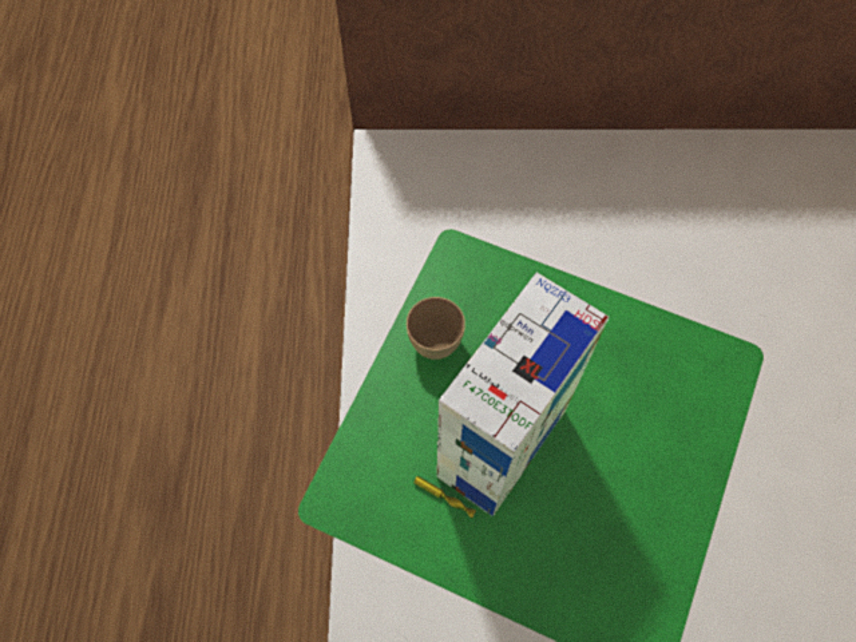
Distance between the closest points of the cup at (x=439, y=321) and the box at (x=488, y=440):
64mm
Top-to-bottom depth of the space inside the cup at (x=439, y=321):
54mm
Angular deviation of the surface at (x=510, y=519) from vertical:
90 degrees
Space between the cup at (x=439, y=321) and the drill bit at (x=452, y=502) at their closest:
137mm
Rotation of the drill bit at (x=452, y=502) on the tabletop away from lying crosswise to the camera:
31 degrees
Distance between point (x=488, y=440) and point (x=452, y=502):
236mm
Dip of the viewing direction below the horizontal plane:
65 degrees
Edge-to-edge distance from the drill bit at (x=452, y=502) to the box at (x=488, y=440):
6mm
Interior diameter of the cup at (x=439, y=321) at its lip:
65mm
